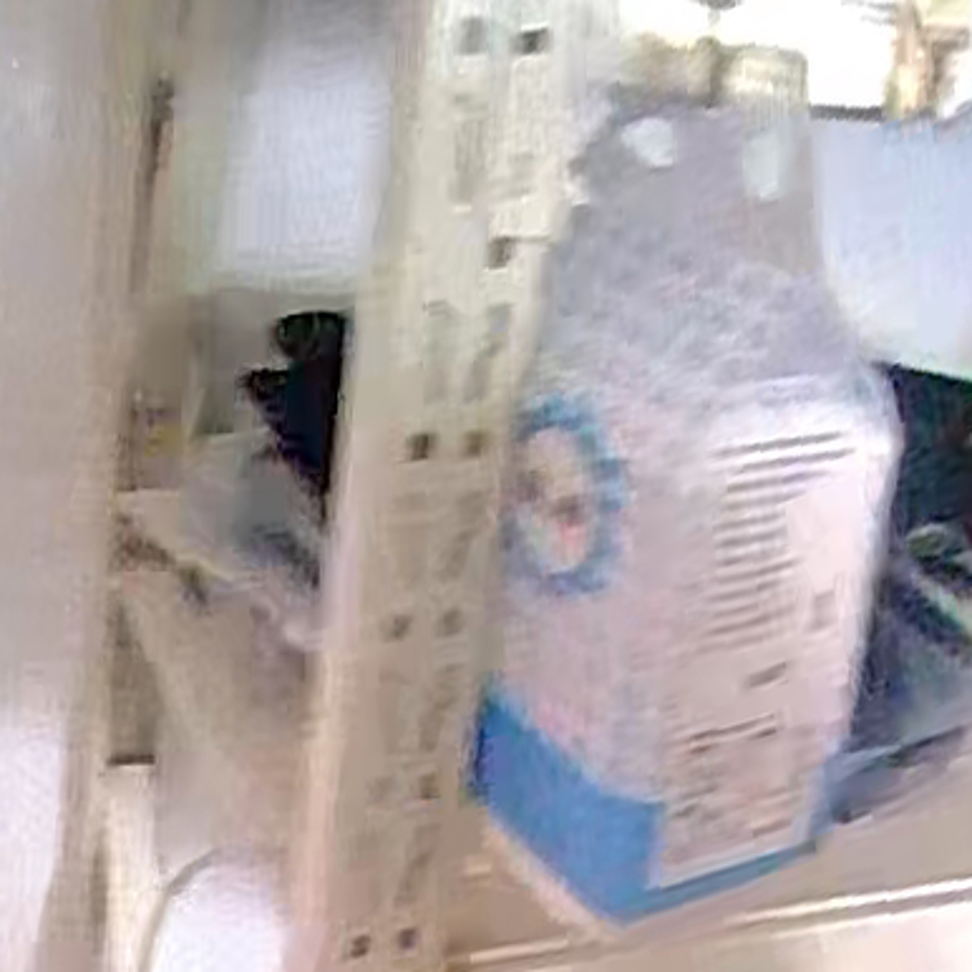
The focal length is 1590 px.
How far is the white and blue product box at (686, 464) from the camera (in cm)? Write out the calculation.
Endpoints: (763, 114), (629, 922)
Physical size ≈ 25.4 cm
Apparent size = sqrt((763 - 629)^2 + (922 - 114)^2) = 819 px
Distance = focal length * physical size / apparent size = 1590 * 25.4 / 819 = 49.3 cm
